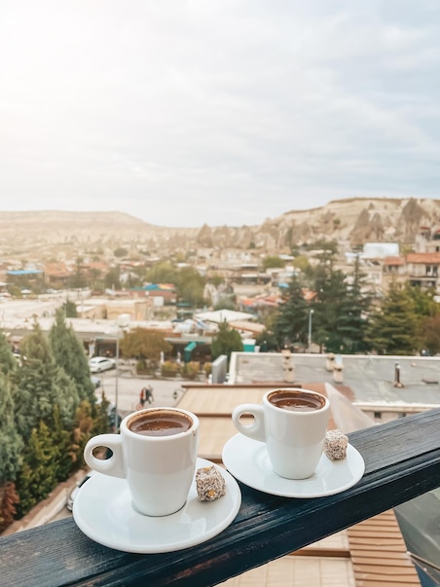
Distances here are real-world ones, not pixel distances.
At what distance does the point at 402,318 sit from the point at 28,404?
7726mm

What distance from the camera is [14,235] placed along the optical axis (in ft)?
28.7

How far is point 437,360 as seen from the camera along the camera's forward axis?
7.47 meters

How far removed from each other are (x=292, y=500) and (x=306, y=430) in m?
0.05

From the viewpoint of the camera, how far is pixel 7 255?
8.10 m

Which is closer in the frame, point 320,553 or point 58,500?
point 320,553

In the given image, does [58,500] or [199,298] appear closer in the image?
[58,500]

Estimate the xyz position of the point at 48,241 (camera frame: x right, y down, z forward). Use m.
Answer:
(-3.51, -1.06, 9.04)

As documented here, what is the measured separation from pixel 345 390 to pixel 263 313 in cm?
474

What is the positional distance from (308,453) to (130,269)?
9625mm

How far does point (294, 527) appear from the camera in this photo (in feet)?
1.03

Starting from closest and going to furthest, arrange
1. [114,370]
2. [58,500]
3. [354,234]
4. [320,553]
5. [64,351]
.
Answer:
[320,553]
[58,500]
[64,351]
[114,370]
[354,234]

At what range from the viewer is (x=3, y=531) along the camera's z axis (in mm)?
5063

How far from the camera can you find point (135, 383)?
825 cm

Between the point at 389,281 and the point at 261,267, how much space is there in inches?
116

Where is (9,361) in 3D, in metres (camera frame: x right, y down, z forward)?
(-3.21, 1.04, 6.73)

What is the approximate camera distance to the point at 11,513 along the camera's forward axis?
18.2ft

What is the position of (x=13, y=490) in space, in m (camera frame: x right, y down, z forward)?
(-2.59, 2.46, 5.54)

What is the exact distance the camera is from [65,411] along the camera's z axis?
671 centimetres

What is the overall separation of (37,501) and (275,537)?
659 cm

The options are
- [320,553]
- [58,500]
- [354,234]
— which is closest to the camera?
[320,553]

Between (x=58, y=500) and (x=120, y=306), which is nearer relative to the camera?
(x=58, y=500)

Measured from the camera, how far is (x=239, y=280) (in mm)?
10585
